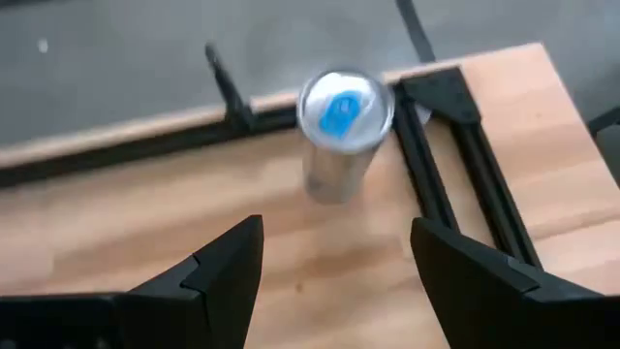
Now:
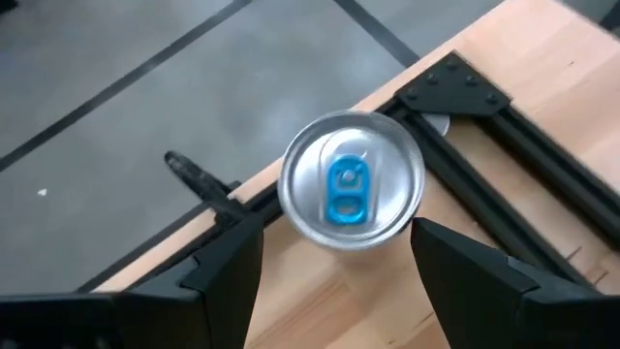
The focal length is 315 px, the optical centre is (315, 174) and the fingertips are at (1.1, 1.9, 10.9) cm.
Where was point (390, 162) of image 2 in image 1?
[374, 114]
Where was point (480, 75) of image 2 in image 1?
[469, 92]
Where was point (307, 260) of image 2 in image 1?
[283, 175]
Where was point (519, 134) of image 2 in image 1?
[475, 146]
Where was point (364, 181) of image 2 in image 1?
[353, 116]
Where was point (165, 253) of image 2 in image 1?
[169, 128]
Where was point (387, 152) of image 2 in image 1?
[375, 106]
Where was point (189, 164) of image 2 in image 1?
[223, 63]
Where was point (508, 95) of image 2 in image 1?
[481, 114]
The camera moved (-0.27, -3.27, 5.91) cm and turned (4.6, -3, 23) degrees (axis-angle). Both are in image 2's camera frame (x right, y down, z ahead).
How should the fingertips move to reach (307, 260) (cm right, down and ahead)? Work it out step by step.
Match in image 1: (283, 175)
Lens distortion: small
Corrected for the turn = (283, 175) rotated by (-4.6, 3, -23) degrees = (307, 209)
Parallax in y = 209 − 260 = -51 px
Pixels from centre = 209 − 174 = 35 px
Depth = (focal length × move down − pixels from centre × move ahead) / parallax = (315 × (-3.27) − 35 × 5.91) / (-51) = (-1030.05 − 206.85) / (-51) = -1236.9 / (-51) = 24.3 cm
Right of the camera = (x − centre x) × depth / focal length = (307 − 315) × 24.3 / 315 = -0.6 cm
Down from the camera = (y − centre y) × depth / focal length = (260 − 174) × 24.3 / 315 = 6.6 cm
Offset = (right, down, depth) − fingertips = (-0.6, 6.6, 24.3) − (1.1, 1.9, 10.9) = (-1.7, 4.7, 13.4) cm
If I closed now, would that point be between the fingertips? no
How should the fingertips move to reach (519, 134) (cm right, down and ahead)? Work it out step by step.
Match in image 1: (475, 146)
Lens distortion: small
Corrected for the turn = (475, 146) rotated by (-4.6, 3, -23) degrees = (475, 106)
Parallax in x = 475 − 519 = -44 px
Pixels from centre = 475 − 315 = 160 px
Depth = (focal length × move right − pixels from centre × move ahead) / parallax = (315 × (-0.27) − 160 × 5.91) / (-44) = (-85.05 − 945.6) / (-44) = -1030.65 / (-44) = 23.4 cm
Right of the camera = (x − centre x) × depth / focal length = (519 − 315) × 23.4 / 315 = 15.2 cm
Down from the camera = (y − centre y) × depth / focal length = (134 − 174) × 23.4 / 315 = -3.0 cm
Offset = (right, down, depth) − fingertips = (15.2, -3.0, 23.4) − (1.1, 1.9, 10.9) = (14.1, -4.9, 12.5) cm
If I closed now, would that point be between the fingertips? no
